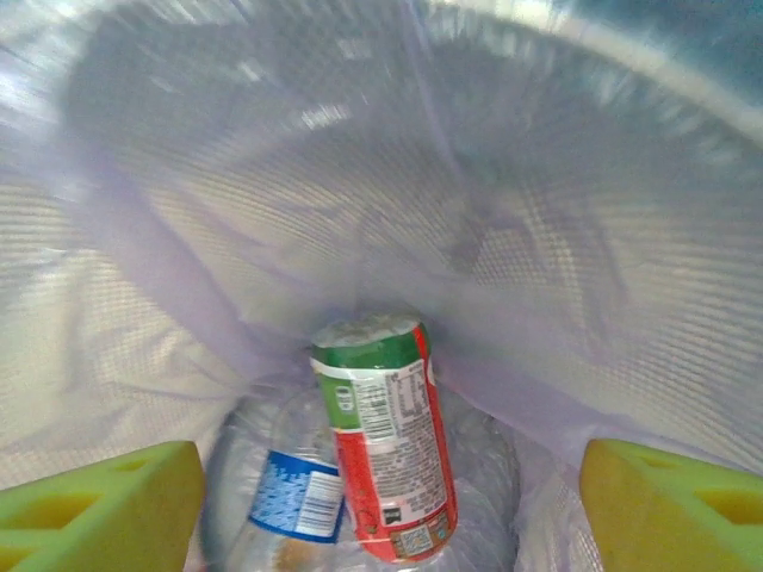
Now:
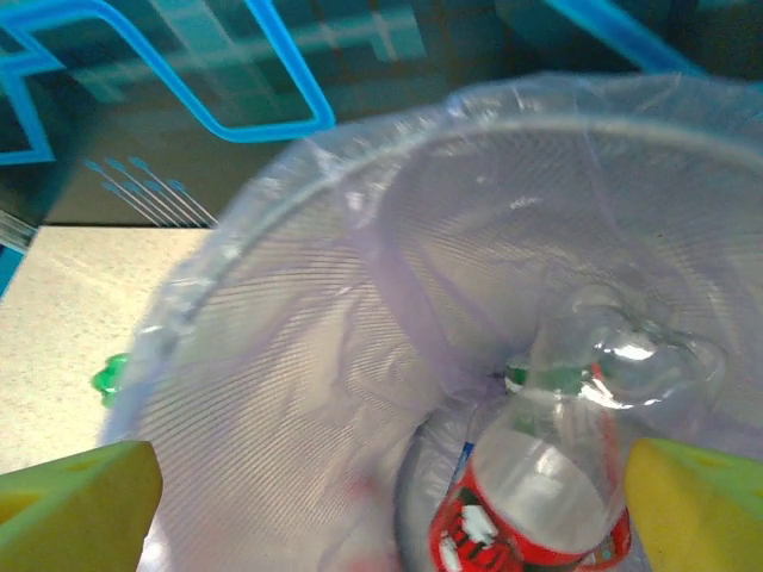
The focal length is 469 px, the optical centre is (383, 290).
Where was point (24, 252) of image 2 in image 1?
out of view
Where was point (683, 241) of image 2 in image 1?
[536, 182]
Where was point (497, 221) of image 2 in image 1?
[291, 148]
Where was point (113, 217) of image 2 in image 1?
out of view
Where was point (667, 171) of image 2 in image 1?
[525, 69]
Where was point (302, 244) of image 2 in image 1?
out of view
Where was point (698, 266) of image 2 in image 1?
[550, 217]
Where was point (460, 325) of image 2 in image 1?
[263, 294]
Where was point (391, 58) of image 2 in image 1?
out of view
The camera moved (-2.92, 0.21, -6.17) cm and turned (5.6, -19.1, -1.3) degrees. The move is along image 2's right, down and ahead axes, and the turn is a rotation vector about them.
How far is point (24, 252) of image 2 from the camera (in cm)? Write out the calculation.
In image 1: out of view, so can't triangulate
Estimated depth: about 75.9 cm
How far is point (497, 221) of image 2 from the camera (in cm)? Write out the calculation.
In image 1: (291, 148)
Lens distortion: small
With the camera's turn undone = (291, 148) rotated by (-5.6, 19.1, 1.3) degrees = (452, 198)
Disparity in x = 452 - 497 = -45 px
Pixels from centre = 452 - 383 = 69 px
Depth = (focal length * move right - pixels from centre * move ahead) / disparity = (469 * (-2.92) - 69 * (-6.17)) / (-45) = (-1369.48 - (-425.73)) / (-45) = -943.75 / (-45) = 21.0 cm
